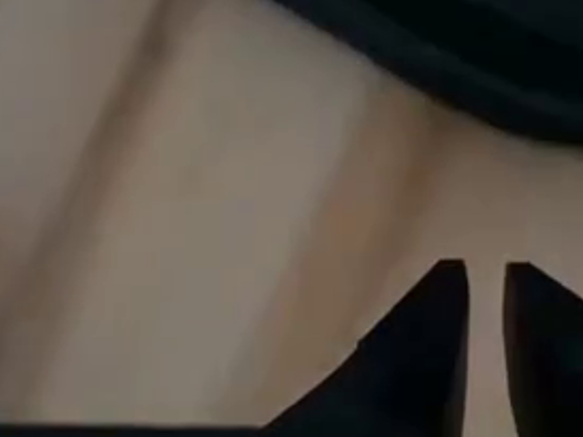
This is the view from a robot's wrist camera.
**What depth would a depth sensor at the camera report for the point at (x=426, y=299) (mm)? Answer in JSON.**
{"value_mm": 88}

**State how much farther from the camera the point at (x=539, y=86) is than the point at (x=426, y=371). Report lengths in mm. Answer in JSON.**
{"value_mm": 59}

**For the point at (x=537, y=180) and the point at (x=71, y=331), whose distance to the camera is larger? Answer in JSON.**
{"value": "point at (x=71, y=331)"}

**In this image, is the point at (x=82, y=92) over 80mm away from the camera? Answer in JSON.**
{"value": true}

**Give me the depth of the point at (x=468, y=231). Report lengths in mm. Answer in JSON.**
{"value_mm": 155}

